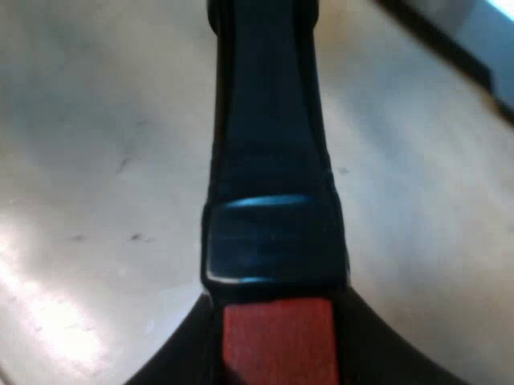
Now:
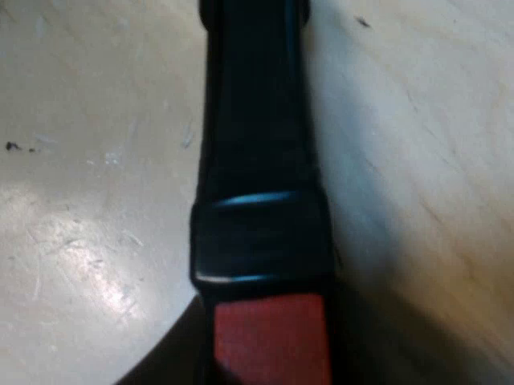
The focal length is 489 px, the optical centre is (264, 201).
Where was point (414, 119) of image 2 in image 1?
[367, 259]
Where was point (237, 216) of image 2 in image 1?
moved
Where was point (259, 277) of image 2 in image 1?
moved
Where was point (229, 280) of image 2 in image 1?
moved
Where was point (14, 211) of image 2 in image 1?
[145, 305]
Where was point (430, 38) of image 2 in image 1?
[375, 216]
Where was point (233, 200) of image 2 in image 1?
moved
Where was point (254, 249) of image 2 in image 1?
moved
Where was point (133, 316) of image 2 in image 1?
hidden
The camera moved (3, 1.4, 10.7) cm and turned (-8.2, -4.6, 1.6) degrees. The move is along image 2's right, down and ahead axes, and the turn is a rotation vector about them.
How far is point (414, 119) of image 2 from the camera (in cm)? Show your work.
In image 1: (367, 259)
Lens distortion: small
With the camera's turn undone = (367, 259) rotated by (8.2, 4.6, -1.6) degrees = (409, 186)
Parallax in y = 186 − 119 = 67 px
Pixels from centre = 186 − 201 = -15 px
Depth = (focal length × move down − pixels from centre × move ahead) ÷ parallax = (489 × 1.4 − (-15) × 10.7) ÷ 67 = (684.6 − (-160.5)) ÷ 67 = 845.1 ÷ 67 = 12.6 cm
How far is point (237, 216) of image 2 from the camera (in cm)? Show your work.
In image 1: it moved, so can't triangulate
Depth by eye ≈ 8.9 cm
